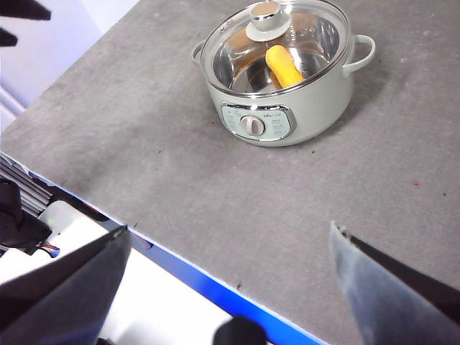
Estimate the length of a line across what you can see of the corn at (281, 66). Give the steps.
Actual size ~ 4.0 cm
Endpoints: (272, 72), (293, 60)
Size in the image = sqrt((293 - 272)**2 + (72 - 60)**2) = 24 px
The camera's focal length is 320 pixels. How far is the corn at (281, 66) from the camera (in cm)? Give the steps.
Distance = focal length * actual size / size in the image = 320 * 4.0 / 24 = 53.3 cm
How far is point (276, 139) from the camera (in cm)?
50.9
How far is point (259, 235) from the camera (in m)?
0.482
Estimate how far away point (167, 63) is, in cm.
79.1
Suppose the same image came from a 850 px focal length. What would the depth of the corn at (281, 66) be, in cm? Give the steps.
Distance = focal length * actual size / size in the image = 850 * 4.0 / 24 = 141.7 cm
